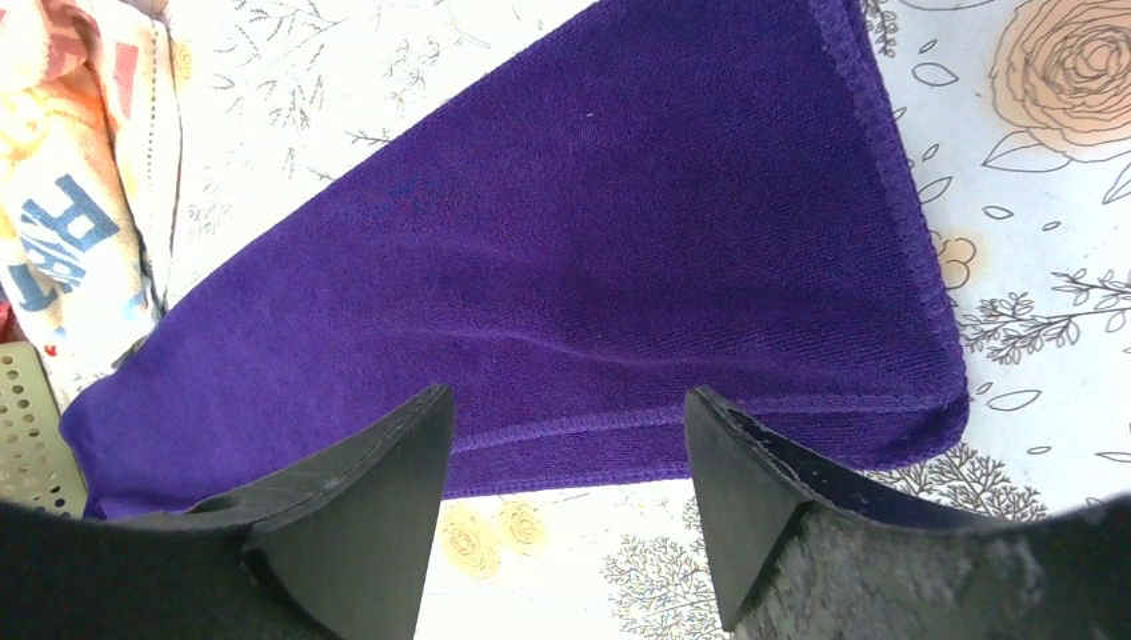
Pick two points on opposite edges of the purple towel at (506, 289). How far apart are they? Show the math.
Actual size ≈ 16.2 cm
Edges: (492, 73), (520, 490)
Size in pixels = √((520 - 492)² + (490 - 73)²) = 418 px
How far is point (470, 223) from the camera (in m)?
0.22
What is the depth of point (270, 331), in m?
0.32
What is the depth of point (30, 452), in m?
0.54
